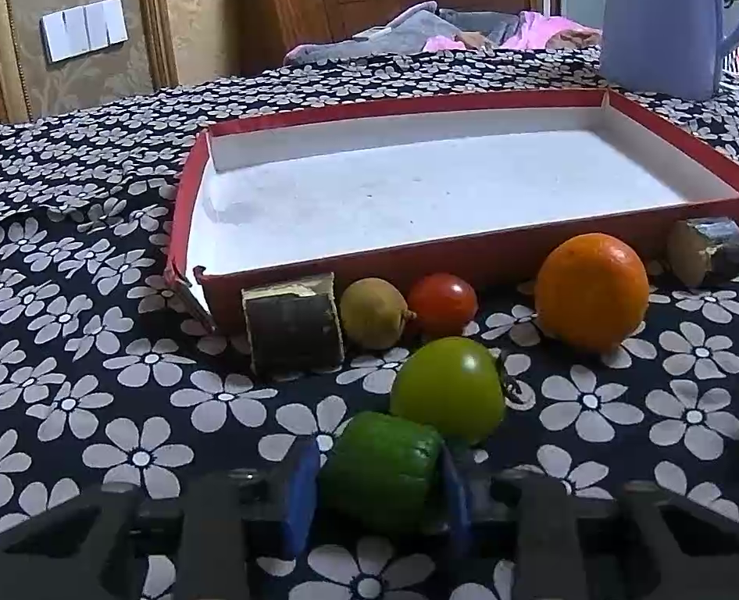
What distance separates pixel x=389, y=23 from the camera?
1.501 meters
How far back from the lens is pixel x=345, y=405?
0.192 meters
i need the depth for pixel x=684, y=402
0.180 meters
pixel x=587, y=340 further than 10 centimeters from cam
Yes
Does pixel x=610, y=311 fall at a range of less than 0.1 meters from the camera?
No
